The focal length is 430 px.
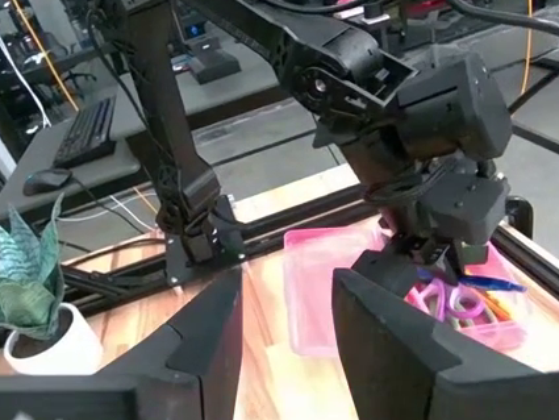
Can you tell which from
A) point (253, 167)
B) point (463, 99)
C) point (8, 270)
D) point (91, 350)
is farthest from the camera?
point (253, 167)

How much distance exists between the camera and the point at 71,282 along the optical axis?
1.989 feet

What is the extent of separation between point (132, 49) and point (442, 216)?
1.167 feet

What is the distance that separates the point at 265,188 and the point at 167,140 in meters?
1.992

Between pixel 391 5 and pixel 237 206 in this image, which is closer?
pixel 237 206

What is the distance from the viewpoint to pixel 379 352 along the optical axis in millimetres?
77

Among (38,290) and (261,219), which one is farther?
(261,219)

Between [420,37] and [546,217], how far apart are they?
2.274 metres

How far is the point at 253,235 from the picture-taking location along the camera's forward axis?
69.7 centimetres

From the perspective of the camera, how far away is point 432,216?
360 millimetres

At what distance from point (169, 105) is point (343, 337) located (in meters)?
0.463

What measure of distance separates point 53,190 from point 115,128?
0.210 m

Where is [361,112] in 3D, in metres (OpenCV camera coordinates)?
(0.066, -0.080, 0.355)

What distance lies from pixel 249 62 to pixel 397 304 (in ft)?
3.672

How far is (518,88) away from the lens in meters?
2.921

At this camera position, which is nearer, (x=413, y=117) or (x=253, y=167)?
(x=413, y=117)

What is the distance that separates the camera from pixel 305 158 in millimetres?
2729

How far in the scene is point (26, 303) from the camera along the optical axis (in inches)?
17.78

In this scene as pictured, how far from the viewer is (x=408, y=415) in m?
0.067

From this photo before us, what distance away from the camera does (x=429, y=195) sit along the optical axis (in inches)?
14.29

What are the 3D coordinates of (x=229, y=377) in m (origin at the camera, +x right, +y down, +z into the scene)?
(-0.010, 0.031, 0.080)

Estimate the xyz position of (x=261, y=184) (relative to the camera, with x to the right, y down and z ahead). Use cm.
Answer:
(-11.4, -15.0, 255.6)

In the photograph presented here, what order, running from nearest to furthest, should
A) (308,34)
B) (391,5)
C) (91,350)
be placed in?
(308,34)
(91,350)
(391,5)
